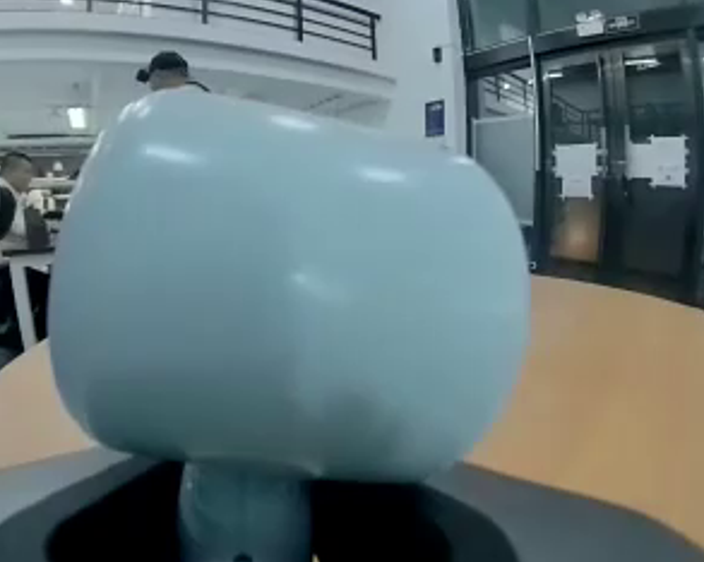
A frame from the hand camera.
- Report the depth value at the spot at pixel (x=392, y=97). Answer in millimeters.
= 3987
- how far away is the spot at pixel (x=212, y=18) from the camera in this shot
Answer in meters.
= 2.776
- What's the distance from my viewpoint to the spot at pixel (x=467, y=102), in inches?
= 145.1
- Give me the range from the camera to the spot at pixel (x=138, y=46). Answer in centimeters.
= 233.4
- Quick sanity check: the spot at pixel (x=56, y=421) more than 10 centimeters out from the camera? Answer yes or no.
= Yes
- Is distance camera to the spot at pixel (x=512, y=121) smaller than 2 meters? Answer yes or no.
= No
